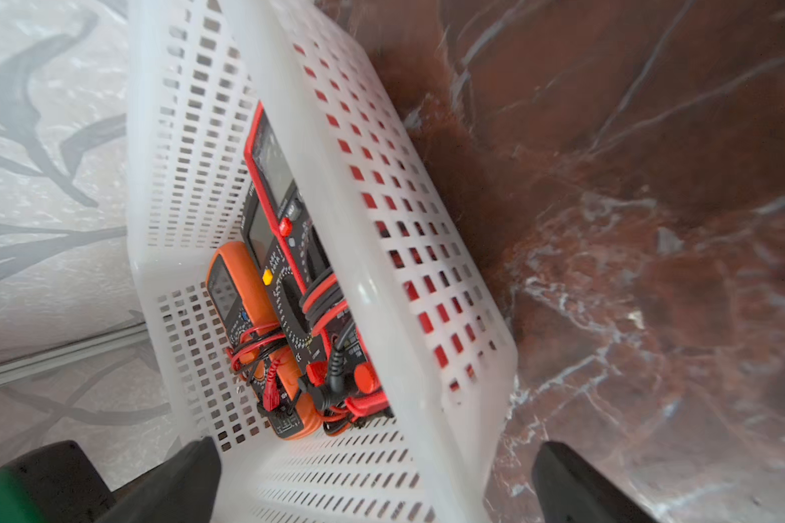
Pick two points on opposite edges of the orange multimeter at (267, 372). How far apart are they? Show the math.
Real size ≈ 16.7 cm
Edge pixels: (215, 252), (296, 438)
Apparent size = √((296 − 215)² + (438 − 252)²) = 203 px
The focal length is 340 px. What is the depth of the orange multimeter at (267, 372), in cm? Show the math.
Distance from the camera = focal length × real size / apparent size = 340 × 16.7 / 203 = 28.0 cm
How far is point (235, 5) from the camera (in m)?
0.093
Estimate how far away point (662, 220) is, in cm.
11.8
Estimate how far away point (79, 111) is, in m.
0.268
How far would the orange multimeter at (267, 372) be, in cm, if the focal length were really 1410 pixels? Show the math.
Distance from the camera = focal length × real size / apparent size = 1410 × 16.7 / 203 = 116.0 cm
